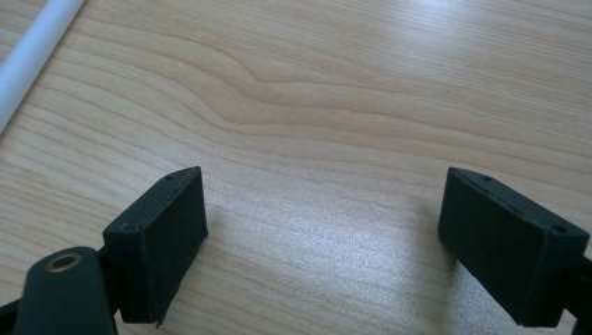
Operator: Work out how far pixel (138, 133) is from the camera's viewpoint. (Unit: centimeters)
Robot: 12.2
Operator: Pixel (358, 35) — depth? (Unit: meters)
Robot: 0.150
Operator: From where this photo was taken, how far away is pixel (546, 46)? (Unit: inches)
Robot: 5.8
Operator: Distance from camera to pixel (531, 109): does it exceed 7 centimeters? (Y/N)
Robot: Y.
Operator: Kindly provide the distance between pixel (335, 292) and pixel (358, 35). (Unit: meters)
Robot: 0.120
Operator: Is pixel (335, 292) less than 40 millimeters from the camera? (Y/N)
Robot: N.
